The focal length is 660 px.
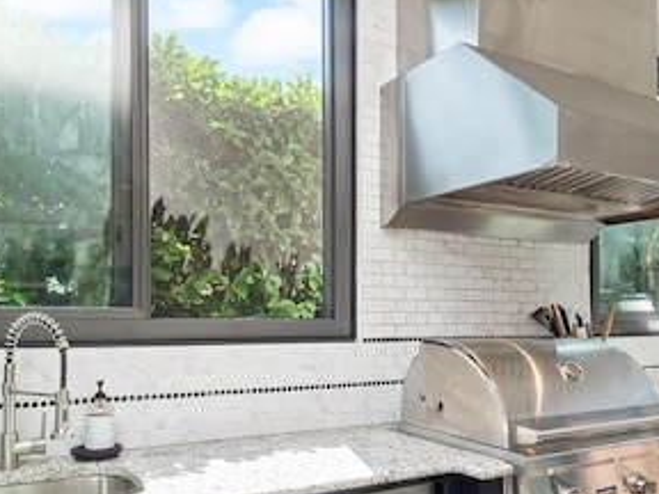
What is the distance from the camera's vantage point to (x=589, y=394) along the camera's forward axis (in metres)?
2.11

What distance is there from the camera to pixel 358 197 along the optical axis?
2.53 metres

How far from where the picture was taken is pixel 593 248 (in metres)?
3.23

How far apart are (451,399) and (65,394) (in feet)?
3.72

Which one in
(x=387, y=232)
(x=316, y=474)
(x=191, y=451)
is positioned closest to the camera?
(x=316, y=474)

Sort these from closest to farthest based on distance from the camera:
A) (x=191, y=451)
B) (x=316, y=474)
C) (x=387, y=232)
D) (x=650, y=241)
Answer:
(x=316, y=474), (x=191, y=451), (x=387, y=232), (x=650, y=241)

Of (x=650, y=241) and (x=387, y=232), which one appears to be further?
(x=650, y=241)

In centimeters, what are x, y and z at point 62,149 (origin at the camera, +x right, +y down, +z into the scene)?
(-82, -29, 216)

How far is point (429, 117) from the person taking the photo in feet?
7.65

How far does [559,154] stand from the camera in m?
1.84

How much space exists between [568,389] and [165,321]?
1.34m

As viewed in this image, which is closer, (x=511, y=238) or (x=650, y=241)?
(x=511, y=238)

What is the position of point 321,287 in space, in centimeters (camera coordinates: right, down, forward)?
(-2, 16, 251)

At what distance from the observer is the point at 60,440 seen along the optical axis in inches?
73.9

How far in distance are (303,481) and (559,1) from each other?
191 centimetres

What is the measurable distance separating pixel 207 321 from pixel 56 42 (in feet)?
3.23

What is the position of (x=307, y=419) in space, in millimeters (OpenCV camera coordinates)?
(-68, 618, 2290)

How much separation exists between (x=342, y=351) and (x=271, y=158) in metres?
0.77

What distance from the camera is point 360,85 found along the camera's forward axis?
2.57 metres

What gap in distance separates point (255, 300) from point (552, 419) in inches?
44.1

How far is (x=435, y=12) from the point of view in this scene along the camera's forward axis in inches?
96.4

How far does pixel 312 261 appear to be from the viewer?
2524mm

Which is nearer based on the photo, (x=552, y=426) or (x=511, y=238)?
(x=552, y=426)
